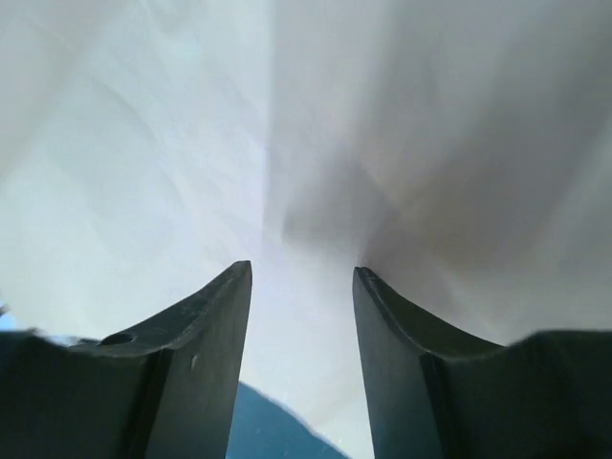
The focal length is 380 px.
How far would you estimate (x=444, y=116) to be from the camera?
10.4cm

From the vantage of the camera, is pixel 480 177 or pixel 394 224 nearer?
pixel 480 177

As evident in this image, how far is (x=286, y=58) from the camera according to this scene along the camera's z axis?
12.6cm

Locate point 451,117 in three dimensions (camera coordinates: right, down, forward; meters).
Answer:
(0.040, -0.031, 0.103)

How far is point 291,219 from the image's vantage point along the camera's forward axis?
6.68 inches

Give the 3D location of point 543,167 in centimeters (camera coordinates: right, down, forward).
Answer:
(6.1, -1.6, 9.6)

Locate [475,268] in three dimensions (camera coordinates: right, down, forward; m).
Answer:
(0.056, 0.013, 0.125)

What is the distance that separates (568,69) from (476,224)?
0.048 metres

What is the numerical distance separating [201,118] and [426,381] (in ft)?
0.489

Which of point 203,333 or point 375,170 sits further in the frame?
point 375,170

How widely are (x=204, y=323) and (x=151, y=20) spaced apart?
13.7 cm

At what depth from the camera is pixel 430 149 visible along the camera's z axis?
0.368 feet

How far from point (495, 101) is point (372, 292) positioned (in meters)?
0.061

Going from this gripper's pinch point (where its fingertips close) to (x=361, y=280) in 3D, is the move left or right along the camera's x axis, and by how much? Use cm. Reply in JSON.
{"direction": "right", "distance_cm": 2.1}

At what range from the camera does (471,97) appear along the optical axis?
97 mm

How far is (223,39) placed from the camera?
13.8 centimetres

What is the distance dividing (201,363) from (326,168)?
0.279ft

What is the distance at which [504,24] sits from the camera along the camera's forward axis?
0.279 ft

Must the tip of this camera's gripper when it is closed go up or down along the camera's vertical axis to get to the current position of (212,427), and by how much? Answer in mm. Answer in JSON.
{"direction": "down", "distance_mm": 31}

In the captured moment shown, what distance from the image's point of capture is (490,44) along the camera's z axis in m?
0.089

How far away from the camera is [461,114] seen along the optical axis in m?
0.101

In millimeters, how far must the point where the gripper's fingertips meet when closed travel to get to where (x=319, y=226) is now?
24

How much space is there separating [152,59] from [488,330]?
0.594 ft

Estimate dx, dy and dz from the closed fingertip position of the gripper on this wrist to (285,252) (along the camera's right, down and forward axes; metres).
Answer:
(-0.008, -0.006, 0.031)

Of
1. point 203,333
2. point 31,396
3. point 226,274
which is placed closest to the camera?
point 31,396

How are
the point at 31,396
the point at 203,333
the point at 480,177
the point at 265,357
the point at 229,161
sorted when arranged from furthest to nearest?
1. the point at 265,357
2. the point at 229,161
3. the point at 480,177
4. the point at 203,333
5. the point at 31,396
